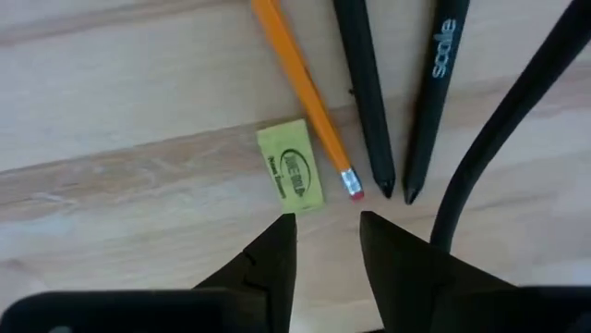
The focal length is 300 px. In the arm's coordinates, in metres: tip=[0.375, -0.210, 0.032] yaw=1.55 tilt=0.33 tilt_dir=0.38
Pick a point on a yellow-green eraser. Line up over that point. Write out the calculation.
Yellow-green eraser: pixel (290, 166)
Going straight down, the gripper lands at: (314, 181)
Offset right in the image ≈ -0.009 m
Offset up in the image ≈ 0.008 m
Image right, in the arm's axes = (cos(yaw), sin(yaw)) = (cos(1.55), sin(1.55)) = (0.021, 1.000)
Image up, in the arm's axes = (-sin(yaw), cos(yaw)) = (-1.000, 0.021)
Move = offset right * image right + offset up * image up = -0.009 * (0.021, 1.000) + 0.008 * (-1.000, 0.021) = (-0.008, -0.009) m
Goal = tip + move = (0.375, -0.210) + (-0.008, -0.009) = (0.367, -0.219) m
Length of the move = sqrt((-0.008)^2 + (-0.009)^2) = 0.012 m
Lined up before moving (within 0.02 m)? 0.012 < 0.02, so yes
